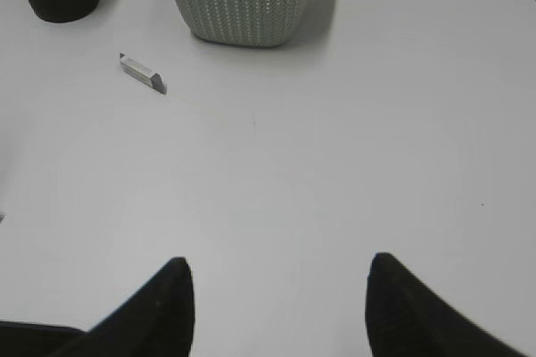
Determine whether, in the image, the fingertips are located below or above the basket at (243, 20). The fingertips appear below the basket at (243, 20) in the image.
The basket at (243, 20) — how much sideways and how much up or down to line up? I'd say 3.2 centimetres left and 5.4 centimetres up.
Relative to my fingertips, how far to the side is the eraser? 13.4 centimetres left, roughly.
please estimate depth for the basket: Somewhere near 44.2 centimetres.
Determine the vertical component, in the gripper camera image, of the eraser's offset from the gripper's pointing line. Go 0.5 centimetres up.
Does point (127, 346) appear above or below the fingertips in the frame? Point (127, 346) appears below the fingertips in the frame.
